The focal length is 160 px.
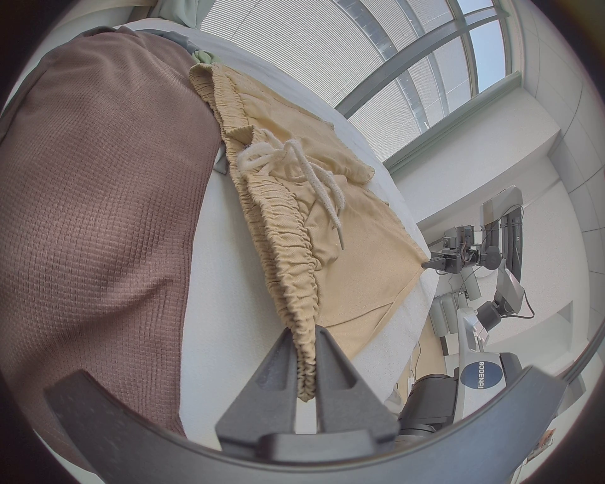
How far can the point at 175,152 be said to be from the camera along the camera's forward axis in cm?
8.3

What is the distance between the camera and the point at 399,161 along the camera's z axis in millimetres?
1701

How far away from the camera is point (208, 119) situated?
11.4 cm

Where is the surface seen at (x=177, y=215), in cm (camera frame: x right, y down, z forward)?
(-7.3, -1.6, 8.0)

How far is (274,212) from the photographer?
0.093m

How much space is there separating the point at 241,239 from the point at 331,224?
71 mm

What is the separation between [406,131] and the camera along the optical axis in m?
1.429

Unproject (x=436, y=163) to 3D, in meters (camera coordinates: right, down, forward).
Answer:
(1.626, -0.953, 1.493)

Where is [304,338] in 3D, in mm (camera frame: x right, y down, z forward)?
(1, 43, 66)

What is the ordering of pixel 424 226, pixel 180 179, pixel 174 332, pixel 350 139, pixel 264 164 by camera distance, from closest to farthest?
pixel 174 332
pixel 180 179
pixel 264 164
pixel 350 139
pixel 424 226

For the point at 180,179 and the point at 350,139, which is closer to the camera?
the point at 180,179

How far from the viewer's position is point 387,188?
0.684 m

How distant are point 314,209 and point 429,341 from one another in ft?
8.399

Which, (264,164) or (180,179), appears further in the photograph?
(264,164)

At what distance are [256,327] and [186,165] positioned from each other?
120 mm

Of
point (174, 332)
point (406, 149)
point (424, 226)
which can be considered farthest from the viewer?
point (424, 226)

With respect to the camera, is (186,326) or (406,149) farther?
(406,149)

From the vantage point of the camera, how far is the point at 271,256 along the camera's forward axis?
90 mm

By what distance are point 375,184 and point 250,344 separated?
58.3cm

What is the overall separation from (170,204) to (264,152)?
7.5cm

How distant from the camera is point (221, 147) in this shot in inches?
4.96

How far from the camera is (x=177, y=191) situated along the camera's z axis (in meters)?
0.083

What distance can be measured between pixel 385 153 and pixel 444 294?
88.51 inches
